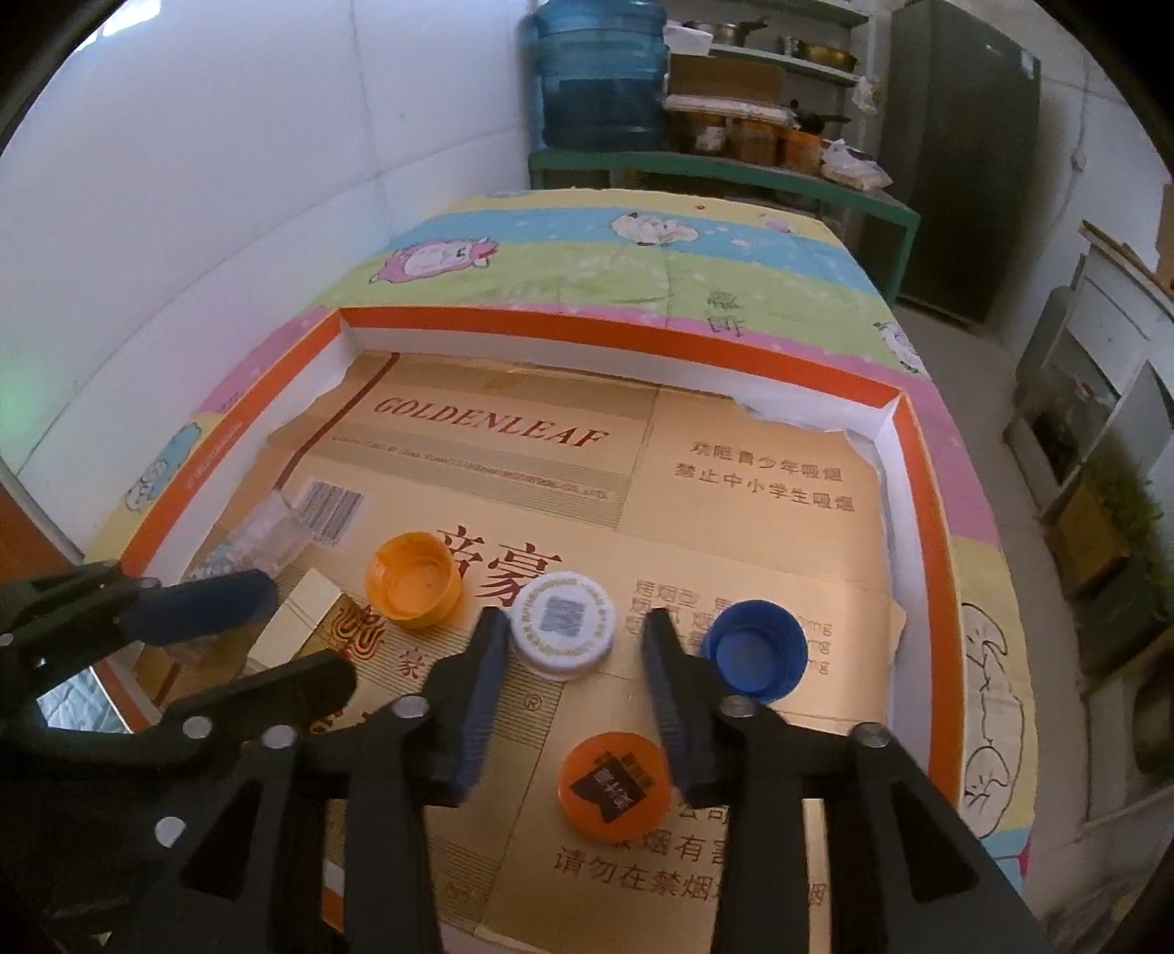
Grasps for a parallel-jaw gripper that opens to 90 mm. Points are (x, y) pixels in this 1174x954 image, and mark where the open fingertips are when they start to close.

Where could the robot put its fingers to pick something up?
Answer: [[476, 644], [649, 615]]

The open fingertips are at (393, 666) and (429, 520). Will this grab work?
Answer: Yes

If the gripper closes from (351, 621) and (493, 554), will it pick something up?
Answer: No

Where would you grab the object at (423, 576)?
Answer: [[412, 673], [423, 517]]

